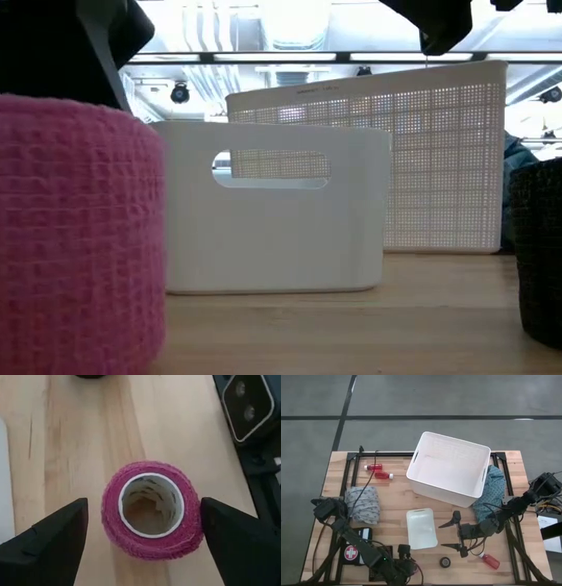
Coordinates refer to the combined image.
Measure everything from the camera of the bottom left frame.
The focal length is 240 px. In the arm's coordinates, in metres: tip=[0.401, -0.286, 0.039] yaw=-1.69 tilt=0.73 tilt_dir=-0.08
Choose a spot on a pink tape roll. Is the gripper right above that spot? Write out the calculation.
Pink tape roll: pixel (152, 509)
Where the gripper would land: (142, 522)
Offset right in the picture ≈ 0.007 m
Offset up in the picture ≈ 0.009 m
Picture right, in the arm's axes = (cos(yaw), sin(yaw)) = (cos(-1.69), sin(-1.69)) = (-0.119, -0.993)
Picture up, in the arm's axes = (-sin(yaw), cos(yaw)) = (0.993, -0.119)
Move = offset right × picture right + offset up × picture up = 0.007 × (-0.119, -0.993) + 0.009 × (0.993, -0.119) = (0.008, -0.008) m
Target = tip + move = (0.401, -0.286) + (0.008, -0.008) = (0.409, -0.294) m
Distance to move = √(0.008² + (-0.008)²) = 0.011 m
Lined up (within 0.02 m)? 0.011 < 0.02, so yes
